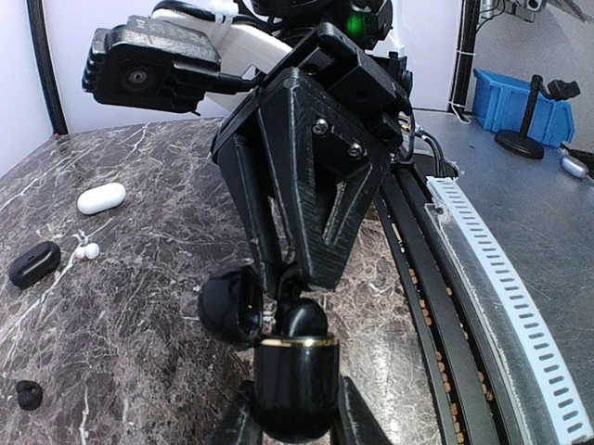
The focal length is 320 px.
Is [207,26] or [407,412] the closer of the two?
[207,26]

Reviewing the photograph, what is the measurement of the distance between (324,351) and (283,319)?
14 millimetres

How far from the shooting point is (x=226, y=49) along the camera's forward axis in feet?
0.434

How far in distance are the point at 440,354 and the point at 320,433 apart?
18.2 cm

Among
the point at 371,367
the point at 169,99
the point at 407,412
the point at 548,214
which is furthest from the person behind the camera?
the point at 548,214

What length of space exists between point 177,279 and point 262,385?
8.61 inches

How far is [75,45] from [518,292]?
94.6cm

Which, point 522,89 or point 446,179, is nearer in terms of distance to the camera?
point 446,179

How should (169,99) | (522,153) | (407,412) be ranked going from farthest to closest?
1. (522,153)
2. (407,412)
3. (169,99)

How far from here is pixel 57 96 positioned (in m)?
0.636

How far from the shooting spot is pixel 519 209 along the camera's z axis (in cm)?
34.4

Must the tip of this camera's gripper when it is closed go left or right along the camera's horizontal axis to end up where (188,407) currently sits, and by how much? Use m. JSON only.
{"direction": "left", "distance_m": 0.067}

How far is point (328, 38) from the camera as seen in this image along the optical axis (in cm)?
11.7

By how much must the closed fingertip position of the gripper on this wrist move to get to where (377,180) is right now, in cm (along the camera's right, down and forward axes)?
(3.8, -7.4, 4.9)

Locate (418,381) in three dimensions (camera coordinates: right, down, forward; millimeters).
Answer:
(88, 107, 187)

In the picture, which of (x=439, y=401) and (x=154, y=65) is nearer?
(x=154, y=65)

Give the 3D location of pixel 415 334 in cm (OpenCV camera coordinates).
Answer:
(9.5, 8.3, 21.8)

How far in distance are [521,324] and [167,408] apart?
279 mm

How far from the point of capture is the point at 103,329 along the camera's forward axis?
0.724 feet

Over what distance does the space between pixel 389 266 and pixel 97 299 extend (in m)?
0.265

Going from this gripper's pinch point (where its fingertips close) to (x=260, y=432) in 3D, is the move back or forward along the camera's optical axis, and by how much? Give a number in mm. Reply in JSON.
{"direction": "back", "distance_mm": 27}

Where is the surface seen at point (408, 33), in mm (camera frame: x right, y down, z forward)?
(261, -415, 576)

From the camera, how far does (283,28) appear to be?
0.179m

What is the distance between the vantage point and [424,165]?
438 millimetres

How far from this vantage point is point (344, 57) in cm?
12.5

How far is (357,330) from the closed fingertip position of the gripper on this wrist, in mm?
144

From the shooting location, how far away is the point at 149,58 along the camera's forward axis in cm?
10.0
